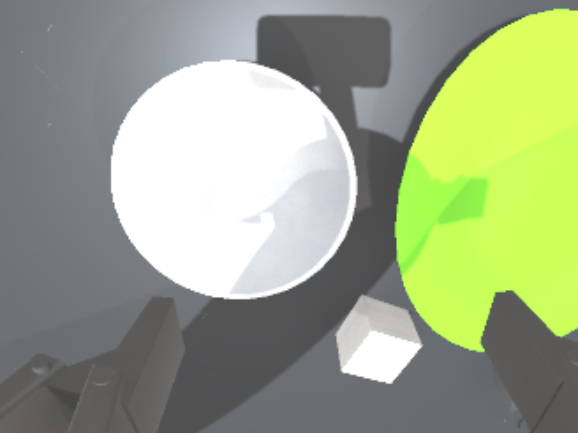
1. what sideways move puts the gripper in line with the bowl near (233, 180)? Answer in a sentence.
The lateral move that lines the hand up with the bowl near (233, 180) is 4.3 centimeters left.
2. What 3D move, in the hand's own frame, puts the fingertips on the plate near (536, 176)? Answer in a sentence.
From the current fingertip position, the plate near (536, 176) is reached by moving 12.7 centimeters right, 0.5 centimeters up and 10.8 centimeters forward.
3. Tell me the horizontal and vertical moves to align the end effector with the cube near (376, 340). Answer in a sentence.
The sideways and vertical offset from the gripper's axis to the cube near (376, 340) is 3.0 centimeters right and 7.5 centimeters down.
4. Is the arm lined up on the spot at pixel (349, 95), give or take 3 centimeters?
No
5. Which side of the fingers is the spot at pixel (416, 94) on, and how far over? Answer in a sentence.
The left-right offset of the spot at pixel (416, 94) with respect to the end effector is 4.9 centimeters right.
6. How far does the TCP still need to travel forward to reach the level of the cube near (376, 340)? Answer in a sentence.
Only counting the approach direction, the cube near (376, 340) is forward of the fingertip plane by 7.6 centimeters.
